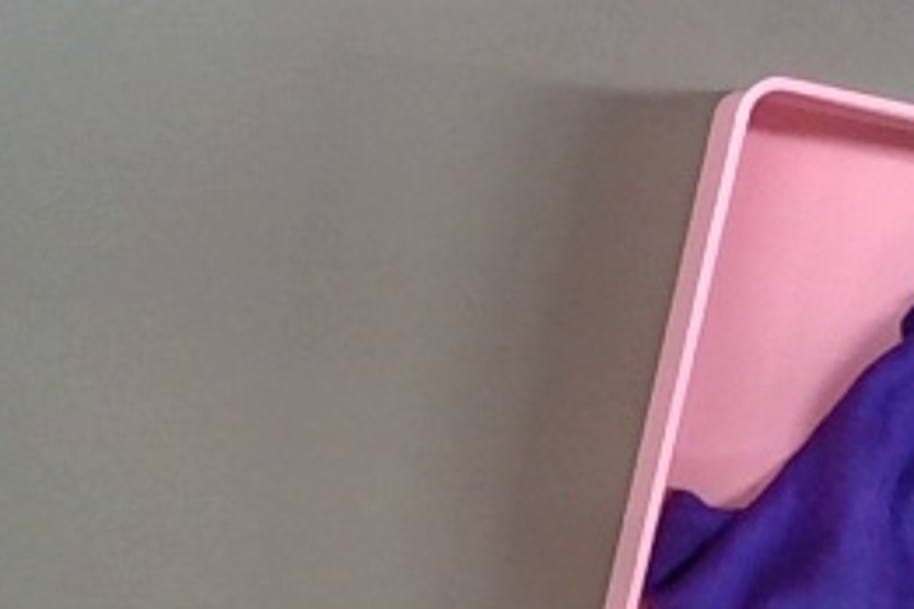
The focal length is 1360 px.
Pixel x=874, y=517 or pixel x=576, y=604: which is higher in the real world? Of pixel x=874, y=517 and pixel x=576, y=604, pixel x=874, y=517 is higher.
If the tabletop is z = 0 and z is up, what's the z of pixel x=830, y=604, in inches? Relative to the tabletop, the height of pixel x=830, y=604 is 1.1 in.
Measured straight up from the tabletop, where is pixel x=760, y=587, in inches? Relative to the tabletop, the height of pixel x=760, y=587 is 0.9 in.
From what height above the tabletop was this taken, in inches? The lens's height over the tabletop is 22.7 in.
